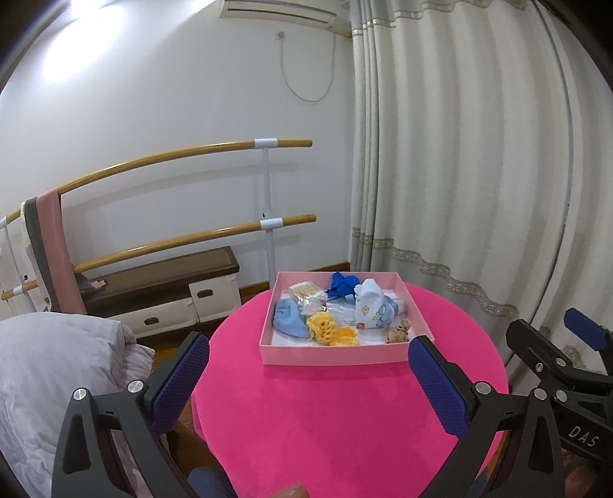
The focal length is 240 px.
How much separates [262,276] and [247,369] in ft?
5.31

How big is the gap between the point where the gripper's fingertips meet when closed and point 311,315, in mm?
342

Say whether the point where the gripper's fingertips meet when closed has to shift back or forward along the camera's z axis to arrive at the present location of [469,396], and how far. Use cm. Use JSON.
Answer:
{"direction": "back", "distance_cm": 6.8}

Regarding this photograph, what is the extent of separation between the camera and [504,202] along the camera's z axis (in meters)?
0.81

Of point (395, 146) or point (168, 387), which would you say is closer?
point (168, 387)

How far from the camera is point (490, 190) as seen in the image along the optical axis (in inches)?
34.18

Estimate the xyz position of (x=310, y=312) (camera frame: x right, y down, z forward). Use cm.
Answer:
(0.9, 8.9, 47.7)

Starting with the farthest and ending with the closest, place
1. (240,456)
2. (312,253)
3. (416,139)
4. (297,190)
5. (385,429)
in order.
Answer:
(312,253) > (297,190) > (416,139) > (385,429) > (240,456)

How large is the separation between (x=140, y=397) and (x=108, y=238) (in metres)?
1.85

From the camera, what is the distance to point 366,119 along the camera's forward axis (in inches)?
56.18

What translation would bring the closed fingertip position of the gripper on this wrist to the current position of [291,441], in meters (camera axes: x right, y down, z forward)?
(-0.018, 0.192, 0.128)

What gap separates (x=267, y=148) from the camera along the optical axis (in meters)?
1.30

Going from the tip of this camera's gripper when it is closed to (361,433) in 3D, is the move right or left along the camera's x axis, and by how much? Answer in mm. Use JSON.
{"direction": "right", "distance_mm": 74}

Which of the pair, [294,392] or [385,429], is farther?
[294,392]

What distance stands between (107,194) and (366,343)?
5.795ft

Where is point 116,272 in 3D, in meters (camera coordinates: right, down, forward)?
(-1.375, 0.042, 1.369)

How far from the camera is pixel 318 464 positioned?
225 millimetres

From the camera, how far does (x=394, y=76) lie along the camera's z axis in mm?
1138

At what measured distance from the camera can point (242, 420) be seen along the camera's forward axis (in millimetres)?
284

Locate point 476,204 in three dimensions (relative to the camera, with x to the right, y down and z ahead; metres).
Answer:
(0.821, -0.301, 0.936)

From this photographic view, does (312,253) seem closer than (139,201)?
No

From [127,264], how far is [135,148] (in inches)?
32.30

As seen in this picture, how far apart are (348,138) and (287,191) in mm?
692

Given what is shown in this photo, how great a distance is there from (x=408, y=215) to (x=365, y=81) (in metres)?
1.01

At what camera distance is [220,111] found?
4.285 feet

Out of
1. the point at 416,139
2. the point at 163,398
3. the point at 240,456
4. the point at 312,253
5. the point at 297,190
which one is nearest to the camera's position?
the point at 163,398

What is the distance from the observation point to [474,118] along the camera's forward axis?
2.506ft
